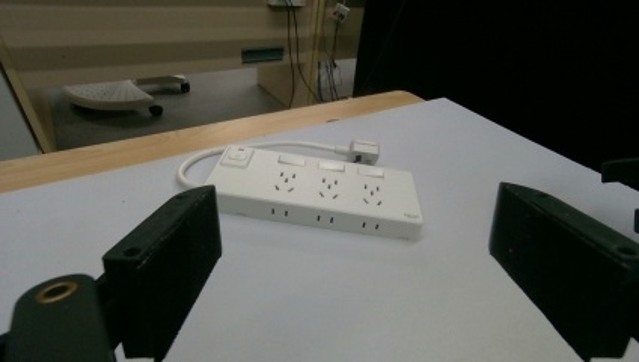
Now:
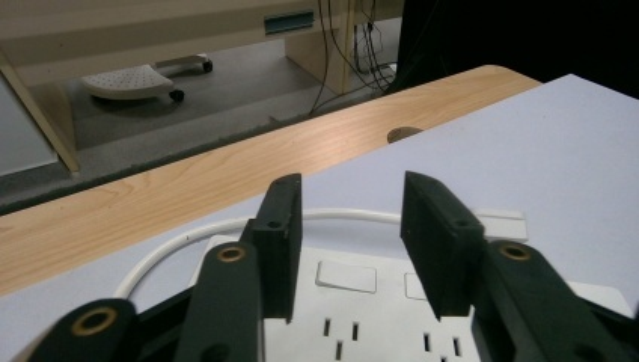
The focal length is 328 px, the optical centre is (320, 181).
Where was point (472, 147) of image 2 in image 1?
[370, 127]
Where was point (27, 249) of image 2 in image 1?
[115, 159]
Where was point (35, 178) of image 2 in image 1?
hidden
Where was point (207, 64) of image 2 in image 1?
[185, 85]
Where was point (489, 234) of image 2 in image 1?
[356, 150]
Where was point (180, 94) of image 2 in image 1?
[158, 109]
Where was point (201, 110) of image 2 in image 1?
[178, 125]
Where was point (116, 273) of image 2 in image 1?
[175, 164]
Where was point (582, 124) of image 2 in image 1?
[437, 122]
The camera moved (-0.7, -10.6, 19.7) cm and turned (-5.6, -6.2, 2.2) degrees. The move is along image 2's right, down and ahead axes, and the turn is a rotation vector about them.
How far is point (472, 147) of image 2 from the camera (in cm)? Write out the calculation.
In image 1: (370, 127)
Lens distortion: small
With the camera's turn undone = (370, 127) rotated by (5.6, 6.2, -2.2) degrees = (406, 89)
Parallax in x = 406 - 472 = -66 px
Pixels from centre = 406 - 320 = 86 px
Depth = (focal length × move right - pixels from centre × move ahead) / parallax = (328 × (-0.7) - 86 × 19.7) / (-66) = (-229.6 - 1694.2) / (-66) = -1923.8 / (-66) = 29.1 cm
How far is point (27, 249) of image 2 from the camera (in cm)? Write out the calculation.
In image 1: (115, 159)
Lens distortion: small
With the camera's turn undone = (115, 159) rotated by (5.6, 6.2, -2.2) degrees = (158, 136)
Parallax in x = 158 - 27 = 131 px
Pixels from centre = 158 - 320 = -162 px
Depth = (focal length × move right - pixels from centre × move ahead) / parallax = (328 × (-0.7) - (-162) × 19.7) / 131 = (-229.6 - (-3191.4)) / 131 = 2961.8 / 131 = 22.6 cm
